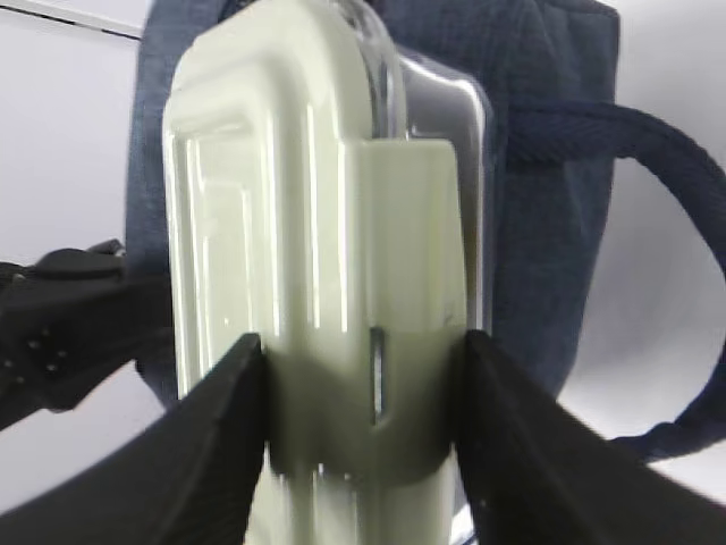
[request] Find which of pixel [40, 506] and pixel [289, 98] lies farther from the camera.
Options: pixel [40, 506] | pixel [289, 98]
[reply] pixel [289, 98]
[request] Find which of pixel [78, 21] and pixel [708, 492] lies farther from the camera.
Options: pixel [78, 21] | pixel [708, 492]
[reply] pixel [78, 21]
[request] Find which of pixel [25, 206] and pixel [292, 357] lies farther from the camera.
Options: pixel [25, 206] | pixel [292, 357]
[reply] pixel [25, 206]
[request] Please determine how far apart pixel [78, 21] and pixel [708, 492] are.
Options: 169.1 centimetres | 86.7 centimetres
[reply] 86.7 centimetres
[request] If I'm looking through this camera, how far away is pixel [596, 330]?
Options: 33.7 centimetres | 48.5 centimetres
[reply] 33.7 centimetres
